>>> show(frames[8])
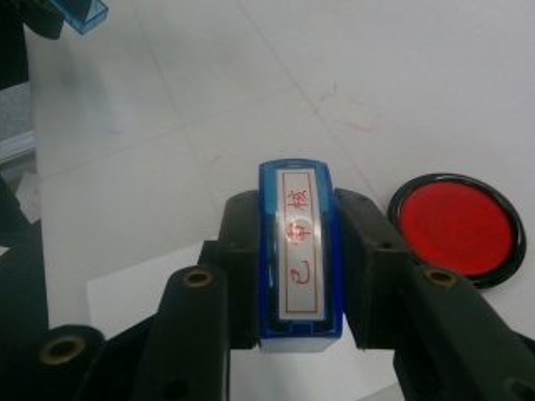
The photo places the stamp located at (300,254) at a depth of 85 mm.
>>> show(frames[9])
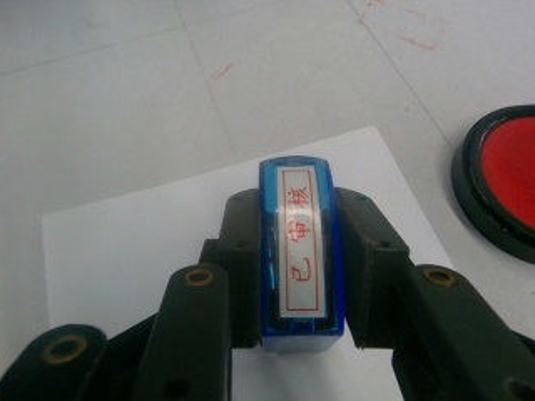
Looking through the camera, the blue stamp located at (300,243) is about 86 mm away.
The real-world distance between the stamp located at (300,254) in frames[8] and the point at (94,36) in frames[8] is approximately 344 mm.
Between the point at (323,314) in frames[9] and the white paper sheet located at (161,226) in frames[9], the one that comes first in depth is the point at (323,314) in frames[9].
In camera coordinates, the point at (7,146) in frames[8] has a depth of 1205 mm.
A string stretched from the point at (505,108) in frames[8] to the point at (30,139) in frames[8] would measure 1362 mm.
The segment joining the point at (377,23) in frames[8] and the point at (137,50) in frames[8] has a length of 208 mm.
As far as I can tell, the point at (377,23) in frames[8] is 309 mm from the camera.
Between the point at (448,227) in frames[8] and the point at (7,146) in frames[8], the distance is 1417 mm.
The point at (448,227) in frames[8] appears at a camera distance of 193 mm.
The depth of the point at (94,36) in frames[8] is 334 mm.
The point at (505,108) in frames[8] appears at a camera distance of 249 mm.
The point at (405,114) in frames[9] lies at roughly 170 mm from the camera.
